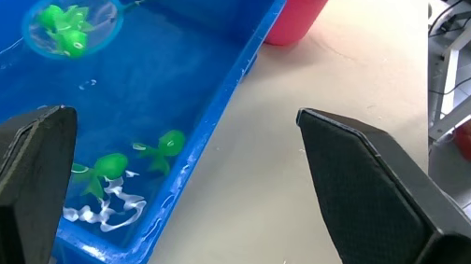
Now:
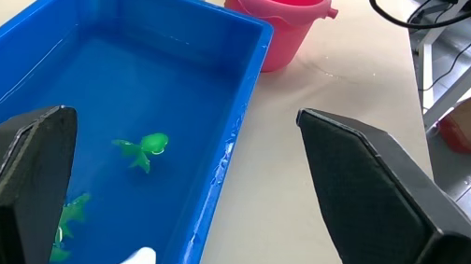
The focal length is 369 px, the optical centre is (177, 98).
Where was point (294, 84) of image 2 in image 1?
[303, 59]
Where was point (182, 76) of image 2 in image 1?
[194, 39]
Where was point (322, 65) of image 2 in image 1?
[334, 46]
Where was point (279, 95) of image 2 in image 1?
[287, 68]
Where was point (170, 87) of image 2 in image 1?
[181, 47]
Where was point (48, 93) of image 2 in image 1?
hidden
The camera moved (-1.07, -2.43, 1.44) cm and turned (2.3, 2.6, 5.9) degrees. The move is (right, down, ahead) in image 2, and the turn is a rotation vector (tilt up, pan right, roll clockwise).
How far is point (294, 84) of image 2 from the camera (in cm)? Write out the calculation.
In image 1: (303, 59)
Lens distortion: small
Without the rotation = (303, 59) rotated by (-2.3, -2.6, -5.9) degrees = (280, 63)
Disparity in y = 63 - 84 = -21 px
Pixels from centre = 63 - 98 = -35 px
Depth = (focal length * move down - pixels from centre * move ahead) / disparity = (369 * (-2.43) - (-35) * 1.44) / (-21) = (-896.67 - (-50.4)) / (-21) = -846.27 / (-21) = 40.3 cm
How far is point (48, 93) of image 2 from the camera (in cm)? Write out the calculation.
In image 1: hidden, so can't triangulate
Depth ≈ 30.4 cm
